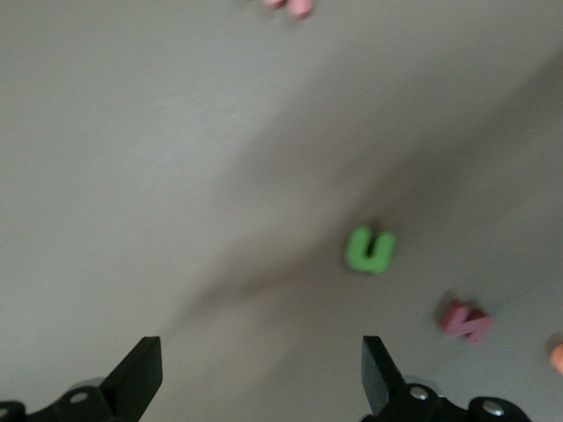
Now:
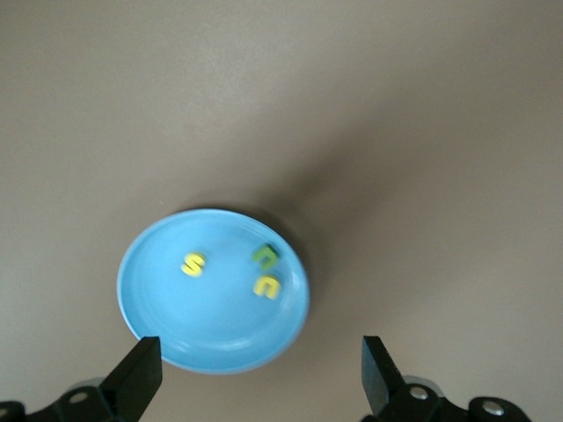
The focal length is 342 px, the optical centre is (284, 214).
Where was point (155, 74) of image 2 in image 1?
out of view
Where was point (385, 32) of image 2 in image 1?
[49, 139]
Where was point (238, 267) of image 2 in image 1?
out of view
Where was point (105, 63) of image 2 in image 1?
out of view
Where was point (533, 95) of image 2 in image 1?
[323, 221]
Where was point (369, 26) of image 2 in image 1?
[22, 133]
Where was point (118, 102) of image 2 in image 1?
out of view
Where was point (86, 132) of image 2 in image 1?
out of view
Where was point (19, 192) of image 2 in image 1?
out of view
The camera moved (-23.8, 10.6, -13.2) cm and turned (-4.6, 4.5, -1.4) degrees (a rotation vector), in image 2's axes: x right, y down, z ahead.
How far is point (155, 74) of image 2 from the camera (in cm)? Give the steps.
In image 1: out of view, so can't triangulate
Depth ≈ 30.9 cm
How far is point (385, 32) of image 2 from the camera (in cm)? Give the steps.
In image 1: (49, 139)
Lens distortion: small
With the camera's turn undone = (49, 139) rotated by (4.6, -4.5, 1.4) degrees = (3, 97)
Parallax in x = 3 - 385 = -382 px
Pixels from centre = 3 - 284 = -281 px
Depth = (focal length * move right - pixels from centre * move ahead) / parallax = (342 * (-23.8) - (-281) * (-13.2)) / (-382) = (-8139.6 - 3709.2) / (-382) = -11848.8 / (-382) = 31.0 cm
